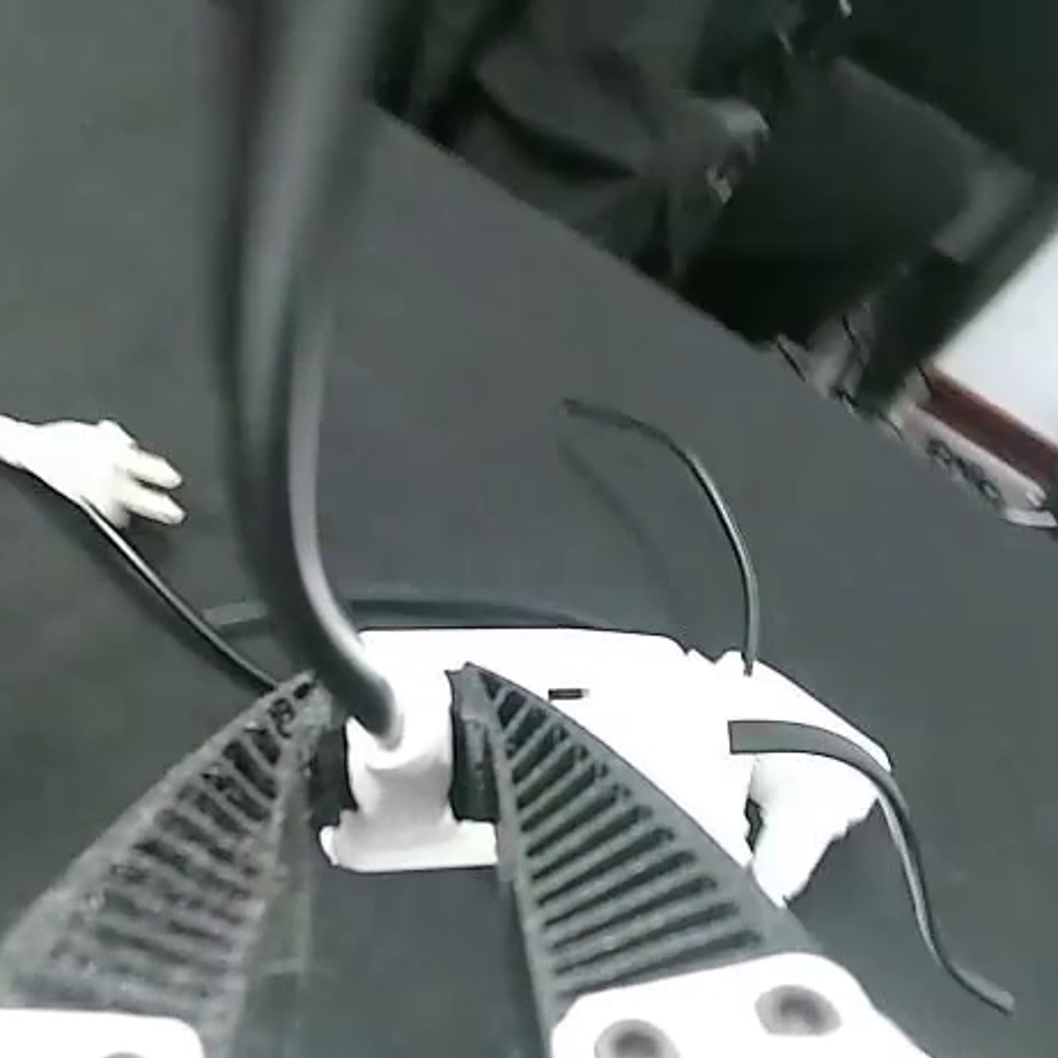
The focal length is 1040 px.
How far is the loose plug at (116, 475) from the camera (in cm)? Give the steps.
True size ≈ 5.0 cm
Opposite edges: (19, 420), (185, 514)
Size in the image = √((185 - 19)² + (514 - 420)²) = 191 px
Distance from the camera = focal length × true size / size in the image = 1040 × 5.0 / 191 = 27.2 cm
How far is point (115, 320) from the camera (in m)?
0.312
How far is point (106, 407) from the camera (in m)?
0.292
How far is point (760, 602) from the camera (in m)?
0.326
